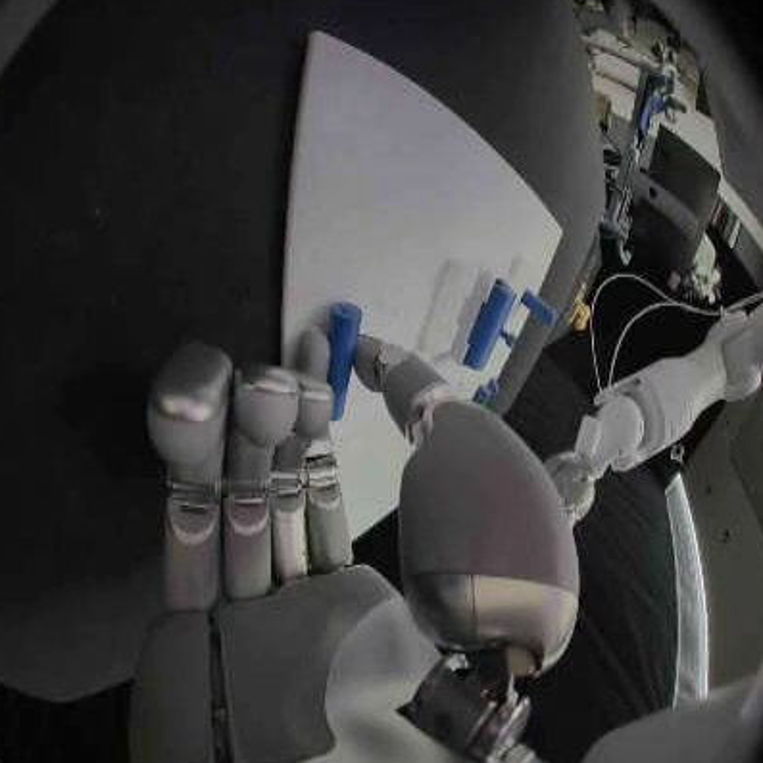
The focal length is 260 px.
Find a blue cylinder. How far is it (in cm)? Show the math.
Location: (492, 314)
Edge pixels: (472, 368), (506, 282)
Span in pixels = √((506 − 472)² + (368 − 282)²) = 92 px
Real span ≈ 6.2 cm
Distance = focal length × real span / span in pixels = 260 × 6.2 / 92 = 17.5 cm
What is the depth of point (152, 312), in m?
0.077
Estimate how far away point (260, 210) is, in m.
0.082
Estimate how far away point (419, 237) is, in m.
0.127
